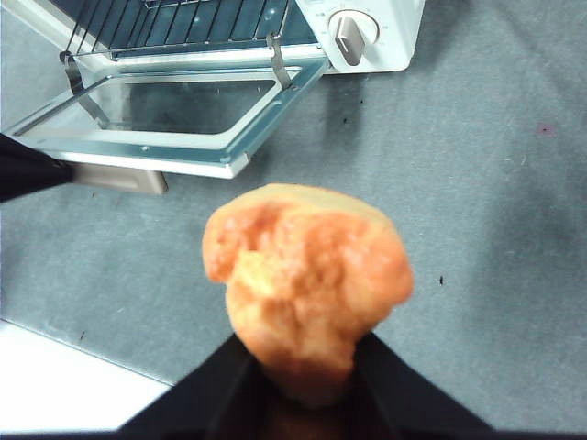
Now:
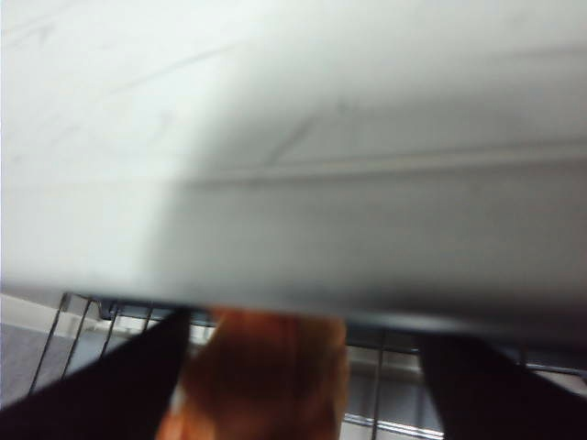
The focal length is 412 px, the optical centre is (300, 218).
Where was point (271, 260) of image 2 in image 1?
out of view
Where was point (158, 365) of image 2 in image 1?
on the gripper
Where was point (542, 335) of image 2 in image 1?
out of view
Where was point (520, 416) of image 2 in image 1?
on the gripper
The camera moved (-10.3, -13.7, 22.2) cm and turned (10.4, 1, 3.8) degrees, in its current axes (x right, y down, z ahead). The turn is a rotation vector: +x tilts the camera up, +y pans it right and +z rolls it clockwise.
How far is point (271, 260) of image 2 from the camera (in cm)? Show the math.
Same point in image 1: out of view, so can't triangulate
Depth by eye ≈ 8.0 cm
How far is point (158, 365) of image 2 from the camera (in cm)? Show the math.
Same point in image 1: it moves with the camera, so can't triangulate
Depth by eye ≈ 9.9 cm
